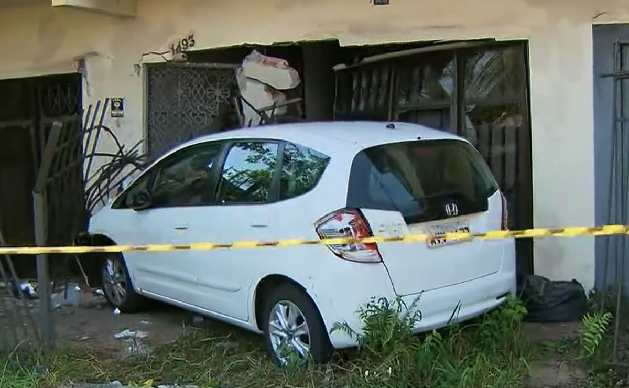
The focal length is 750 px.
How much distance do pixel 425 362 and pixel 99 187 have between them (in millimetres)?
5215

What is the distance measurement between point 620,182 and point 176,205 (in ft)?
12.2

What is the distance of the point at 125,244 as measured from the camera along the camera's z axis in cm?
674

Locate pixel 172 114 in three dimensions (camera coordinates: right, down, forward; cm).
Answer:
(-168, -94, 882)

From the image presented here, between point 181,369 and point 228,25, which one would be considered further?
point 228,25

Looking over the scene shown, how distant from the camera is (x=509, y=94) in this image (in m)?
7.48

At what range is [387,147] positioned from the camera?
513 cm

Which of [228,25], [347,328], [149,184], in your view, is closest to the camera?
[347,328]

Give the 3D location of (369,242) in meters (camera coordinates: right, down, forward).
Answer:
(0.35, 0.31, 4.70)

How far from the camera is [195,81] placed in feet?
28.9

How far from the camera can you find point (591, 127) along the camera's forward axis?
22.4ft

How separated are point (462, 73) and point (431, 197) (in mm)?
3138

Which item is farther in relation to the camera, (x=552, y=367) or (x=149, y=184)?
(x=149, y=184)

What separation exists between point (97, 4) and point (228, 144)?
3.23 m

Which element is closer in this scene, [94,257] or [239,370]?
[239,370]

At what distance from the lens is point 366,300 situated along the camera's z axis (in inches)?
187

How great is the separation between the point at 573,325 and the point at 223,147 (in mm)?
3263

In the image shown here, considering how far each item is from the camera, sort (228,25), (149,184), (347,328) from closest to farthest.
(347,328)
(149,184)
(228,25)

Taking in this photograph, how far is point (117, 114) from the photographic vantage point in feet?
29.0

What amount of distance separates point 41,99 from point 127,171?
247cm

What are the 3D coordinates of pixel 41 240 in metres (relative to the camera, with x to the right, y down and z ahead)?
(-1.98, 0.34, 5.41)

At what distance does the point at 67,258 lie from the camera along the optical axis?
26.5 ft

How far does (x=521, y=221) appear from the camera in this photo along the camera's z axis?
24.3 feet
